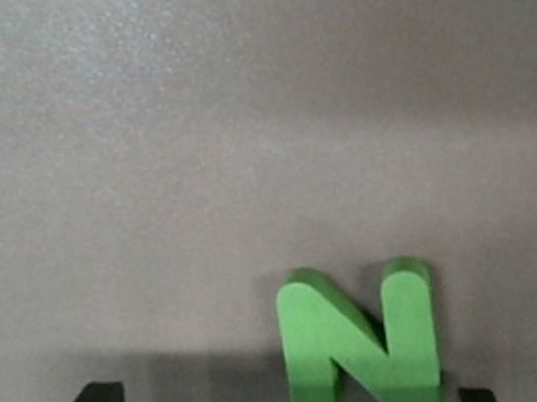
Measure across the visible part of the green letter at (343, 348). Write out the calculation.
Physical span: about 2.9 cm
Edges: (286, 355), (434, 339)
Apparent span = sqrt((434 - 286)^2 + (355 - 339)^2) = 149 px
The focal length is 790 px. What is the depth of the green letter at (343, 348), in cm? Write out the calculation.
Distance = focal length * physical span / apparent span = 790 * 2.9 / 149 = 15.4 cm
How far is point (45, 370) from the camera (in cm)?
16.6
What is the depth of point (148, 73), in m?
0.154
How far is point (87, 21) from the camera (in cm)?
15.3
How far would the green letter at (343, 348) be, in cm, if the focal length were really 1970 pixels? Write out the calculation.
Distance = focal length * physical span / apparent span = 1970 * 2.9 / 149 = 38.3 cm
